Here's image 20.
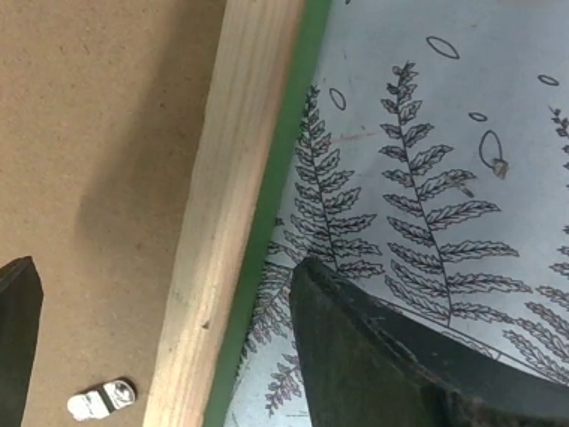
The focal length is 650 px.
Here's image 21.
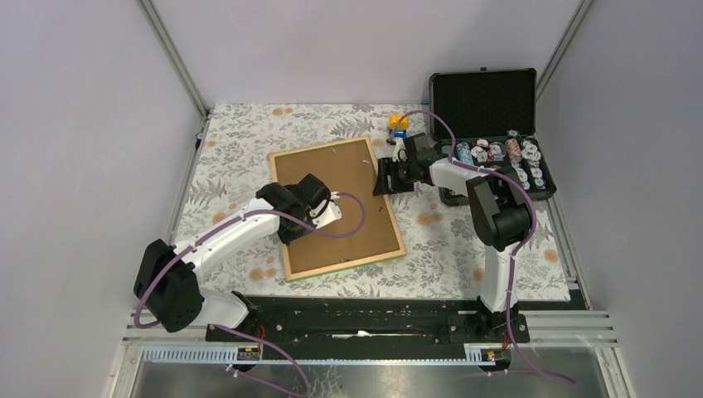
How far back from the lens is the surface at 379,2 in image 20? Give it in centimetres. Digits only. 13.3
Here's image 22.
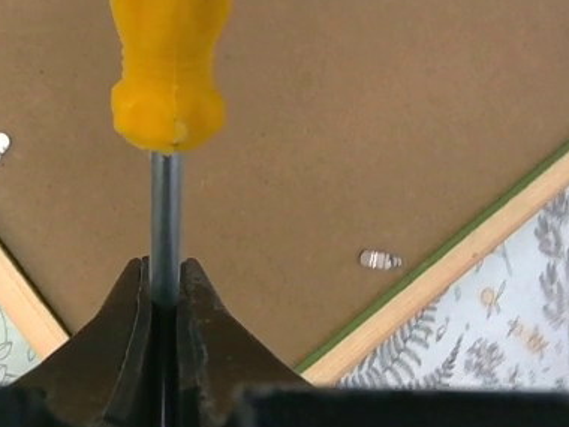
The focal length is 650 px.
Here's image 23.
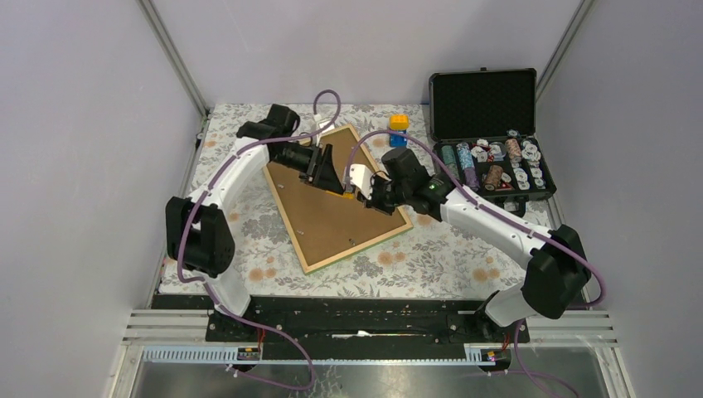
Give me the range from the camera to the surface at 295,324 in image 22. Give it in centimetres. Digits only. 32.2
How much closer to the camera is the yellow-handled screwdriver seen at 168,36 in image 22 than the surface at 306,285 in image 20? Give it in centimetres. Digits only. 5.1
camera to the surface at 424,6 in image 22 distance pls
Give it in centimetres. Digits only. 33.9
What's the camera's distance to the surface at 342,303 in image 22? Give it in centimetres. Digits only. 33.1
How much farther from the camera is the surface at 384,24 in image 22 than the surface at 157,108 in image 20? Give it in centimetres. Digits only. 18.6
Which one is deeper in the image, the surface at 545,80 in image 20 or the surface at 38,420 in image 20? surface at 38,420 in image 20
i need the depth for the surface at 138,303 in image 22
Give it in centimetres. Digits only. 10.9
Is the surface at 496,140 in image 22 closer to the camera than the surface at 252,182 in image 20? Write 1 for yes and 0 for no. 0
